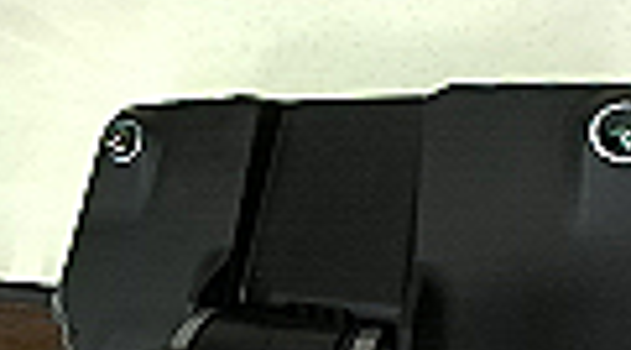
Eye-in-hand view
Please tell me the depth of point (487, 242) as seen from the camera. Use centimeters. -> 40.0 centimeters, roughly.
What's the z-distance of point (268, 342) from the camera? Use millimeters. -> I'd say 363 millimeters.
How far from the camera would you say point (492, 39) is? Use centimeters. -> That's 73.7 centimeters.
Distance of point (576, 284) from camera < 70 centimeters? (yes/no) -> yes
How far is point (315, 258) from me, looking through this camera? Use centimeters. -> Depth: 48.6 centimeters.
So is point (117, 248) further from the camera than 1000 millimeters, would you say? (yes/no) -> no
